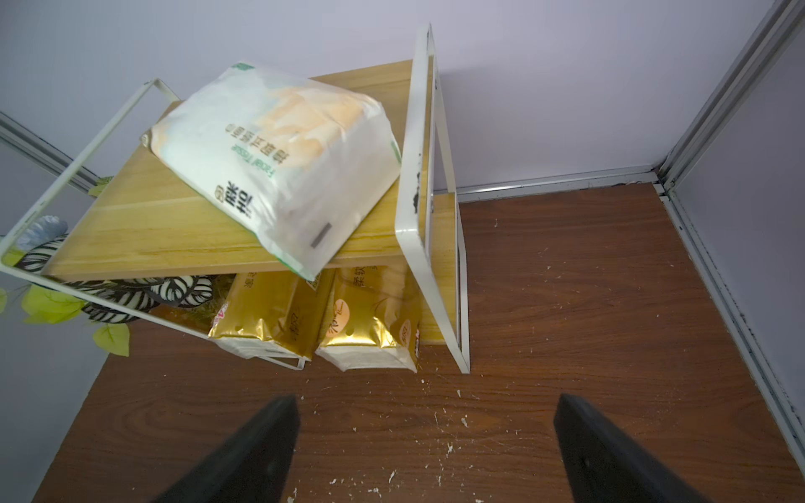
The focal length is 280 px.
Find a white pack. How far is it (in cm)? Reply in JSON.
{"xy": [278, 143], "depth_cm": 12.4}
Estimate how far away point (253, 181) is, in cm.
11.9
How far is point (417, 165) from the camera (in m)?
0.150
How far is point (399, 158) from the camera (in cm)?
17.0
